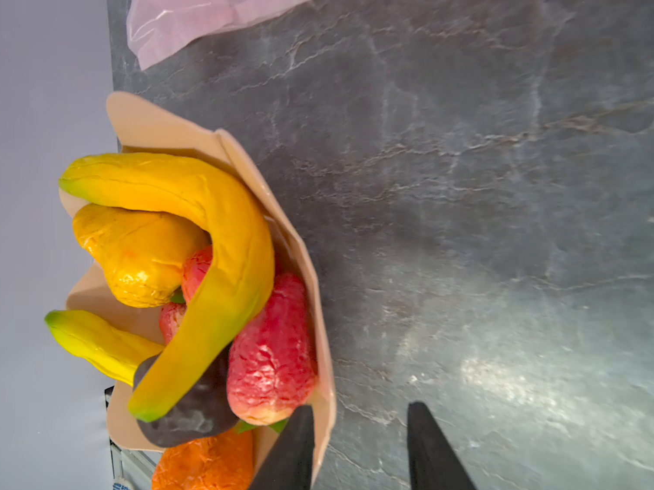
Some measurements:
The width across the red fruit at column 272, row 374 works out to 3.7 cm.
